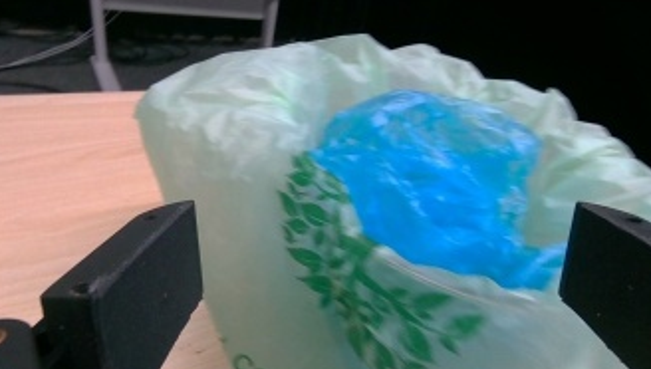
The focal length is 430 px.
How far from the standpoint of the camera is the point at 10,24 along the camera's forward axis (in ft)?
6.576

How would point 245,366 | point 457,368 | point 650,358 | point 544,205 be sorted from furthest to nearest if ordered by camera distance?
point 544,205 → point 245,366 → point 457,368 → point 650,358

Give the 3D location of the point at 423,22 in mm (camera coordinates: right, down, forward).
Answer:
(370, -607, 1610)

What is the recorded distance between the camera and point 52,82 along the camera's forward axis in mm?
1772

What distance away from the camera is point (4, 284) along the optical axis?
0.856ft

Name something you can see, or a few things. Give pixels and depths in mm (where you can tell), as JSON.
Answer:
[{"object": "green bag", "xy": [251, 141], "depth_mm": 141}, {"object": "blue bag", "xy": [429, 179]}]

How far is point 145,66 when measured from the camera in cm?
206.4

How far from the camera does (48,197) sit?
324 mm

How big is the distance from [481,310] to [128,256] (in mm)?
87

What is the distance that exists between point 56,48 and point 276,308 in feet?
7.508

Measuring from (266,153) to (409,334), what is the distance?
6.9 centimetres

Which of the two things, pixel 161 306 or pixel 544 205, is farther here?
pixel 544 205

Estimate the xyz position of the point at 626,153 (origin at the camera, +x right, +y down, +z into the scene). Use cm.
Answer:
(15.3, -1.6, 21.2)

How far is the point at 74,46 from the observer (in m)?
2.047

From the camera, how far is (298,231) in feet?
0.439

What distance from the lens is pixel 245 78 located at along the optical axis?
0.568ft

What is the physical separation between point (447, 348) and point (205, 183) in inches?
3.59

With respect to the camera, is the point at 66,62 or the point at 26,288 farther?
the point at 66,62
